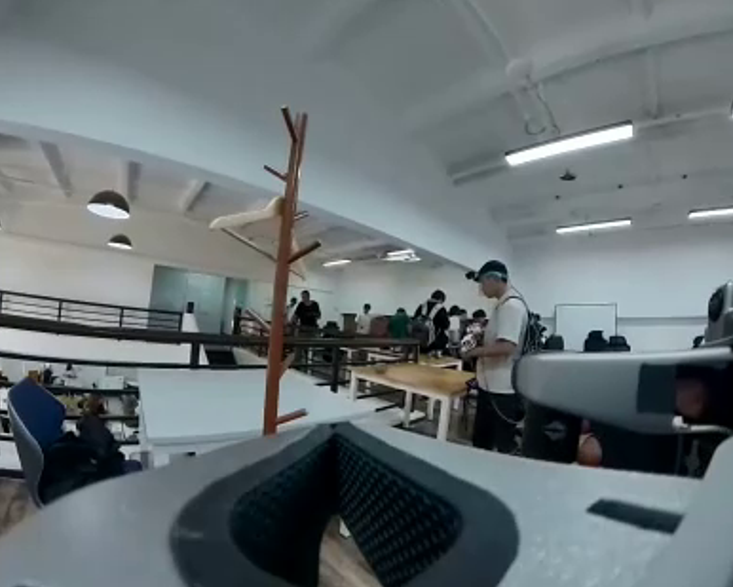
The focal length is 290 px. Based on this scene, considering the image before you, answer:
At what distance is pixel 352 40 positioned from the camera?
219.9 centimetres

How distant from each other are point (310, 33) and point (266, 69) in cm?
57.6

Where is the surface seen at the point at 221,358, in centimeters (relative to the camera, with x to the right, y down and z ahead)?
(-320.9, 147.7, 584.1)

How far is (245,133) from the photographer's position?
1959mm

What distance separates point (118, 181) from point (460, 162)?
5.956 meters

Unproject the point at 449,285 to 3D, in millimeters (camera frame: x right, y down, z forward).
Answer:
(1774, -158, 6147)

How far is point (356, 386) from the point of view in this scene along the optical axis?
2491mm

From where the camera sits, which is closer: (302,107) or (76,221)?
(302,107)

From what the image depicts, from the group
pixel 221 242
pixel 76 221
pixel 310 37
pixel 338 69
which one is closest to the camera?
pixel 310 37

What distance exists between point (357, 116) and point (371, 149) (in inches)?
15.45

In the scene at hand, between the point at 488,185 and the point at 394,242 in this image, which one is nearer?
the point at 394,242

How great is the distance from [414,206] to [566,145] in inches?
70.59

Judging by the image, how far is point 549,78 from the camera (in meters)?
2.270

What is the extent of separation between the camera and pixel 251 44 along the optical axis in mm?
1953

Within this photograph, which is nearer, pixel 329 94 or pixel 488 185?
pixel 329 94

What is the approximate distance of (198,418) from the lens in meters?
0.913

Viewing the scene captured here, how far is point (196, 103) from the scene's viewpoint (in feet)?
5.458

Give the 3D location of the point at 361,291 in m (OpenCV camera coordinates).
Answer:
(-0.106, -0.044, 6.700)

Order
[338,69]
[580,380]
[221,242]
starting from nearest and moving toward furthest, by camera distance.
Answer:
[580,380], [338,69], [221,242]

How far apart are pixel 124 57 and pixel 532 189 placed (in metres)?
5.398

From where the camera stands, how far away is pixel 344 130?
2.714 metres

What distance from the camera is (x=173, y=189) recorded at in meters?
4.983

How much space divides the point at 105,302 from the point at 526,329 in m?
7.134
